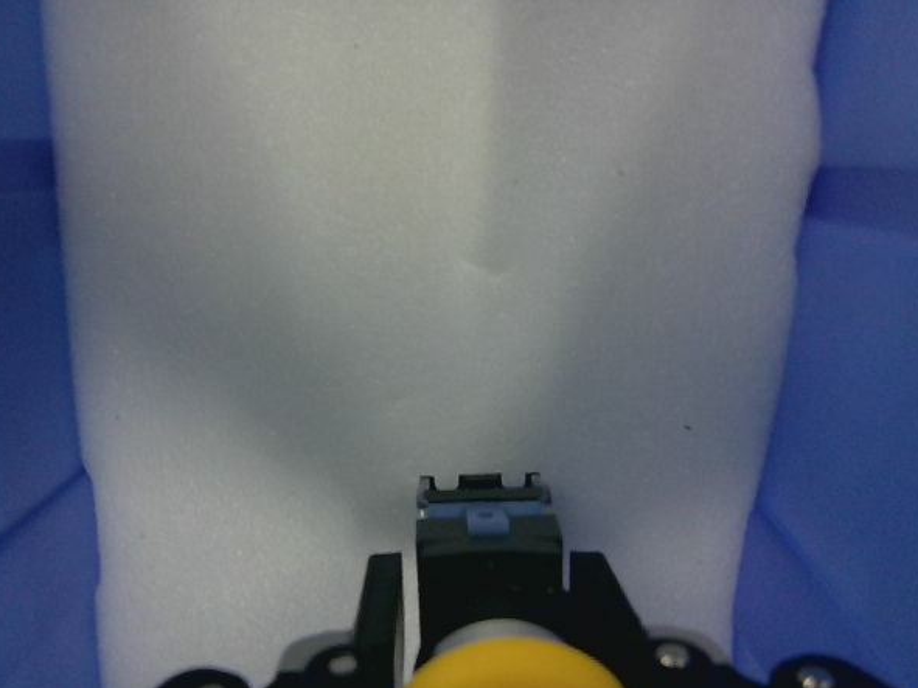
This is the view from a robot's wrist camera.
Operator: Suppose a half-photo thumbnail must exclude the part of the blue bin at (834, 561). Which half, left or right, should it show?
Robot: left
Operator: With the camera turning rightward, would whatever is at the centre of the current view leave the shot later or earlier than the blue bin at (834, 561)?
Robot: earlier
